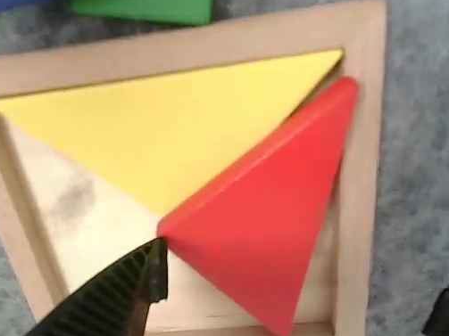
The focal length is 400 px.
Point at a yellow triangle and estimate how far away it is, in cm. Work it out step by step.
Position in the image: (159, 135)
Endpoints: (165, 75), (183, 198)
Span in the image = √((183 − 165)² + (198 − 75)²) = 124 px
Actual span ≈ 4.2 cm
Depth = focal length × actual span ÷ span in the image = 400 × 4.2 ÷ 124 = 13.5 cm
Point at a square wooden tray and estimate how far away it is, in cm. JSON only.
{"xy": [20, 176], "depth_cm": 13.9}
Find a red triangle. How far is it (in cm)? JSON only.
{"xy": [246, 230], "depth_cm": 13.8}
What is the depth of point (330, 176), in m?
0.128
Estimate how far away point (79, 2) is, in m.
0.109
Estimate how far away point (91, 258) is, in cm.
15.4
